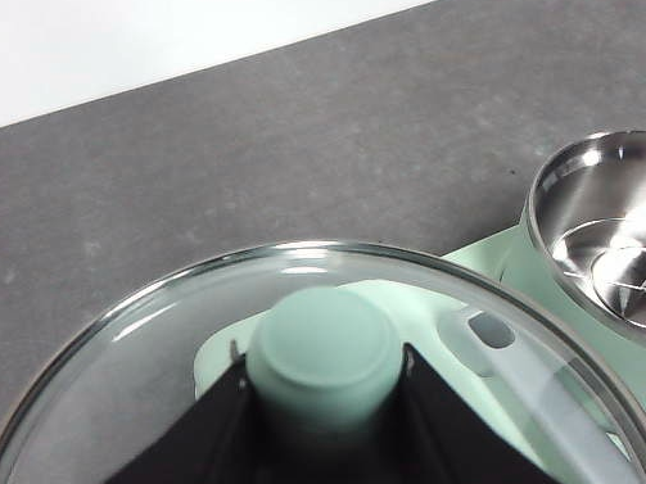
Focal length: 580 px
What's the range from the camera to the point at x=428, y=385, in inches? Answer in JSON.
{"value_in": 3.9}
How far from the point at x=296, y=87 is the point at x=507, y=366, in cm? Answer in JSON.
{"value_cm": 50.0}
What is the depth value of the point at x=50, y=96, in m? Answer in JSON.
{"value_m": 0.581}
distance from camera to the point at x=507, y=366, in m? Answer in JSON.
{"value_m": 0.164}
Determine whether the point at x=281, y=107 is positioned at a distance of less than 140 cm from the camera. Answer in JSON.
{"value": true}
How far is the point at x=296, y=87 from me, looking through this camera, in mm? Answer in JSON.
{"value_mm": 616}
